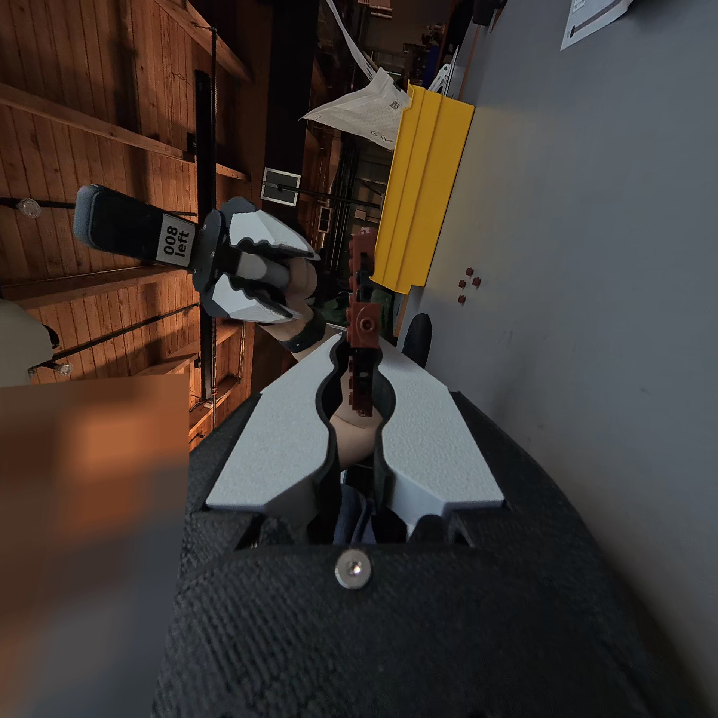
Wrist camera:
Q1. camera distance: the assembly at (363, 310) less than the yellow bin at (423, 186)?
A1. yes

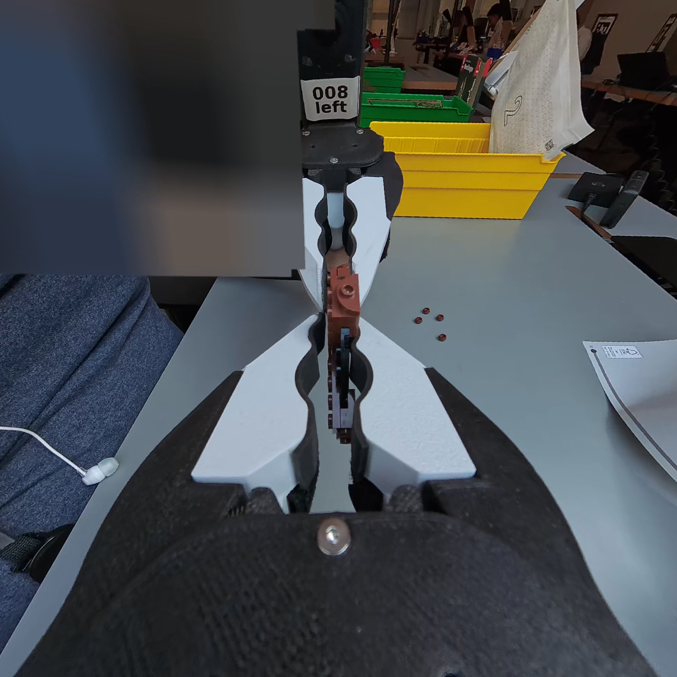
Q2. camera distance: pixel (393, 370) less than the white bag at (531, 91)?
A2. yes

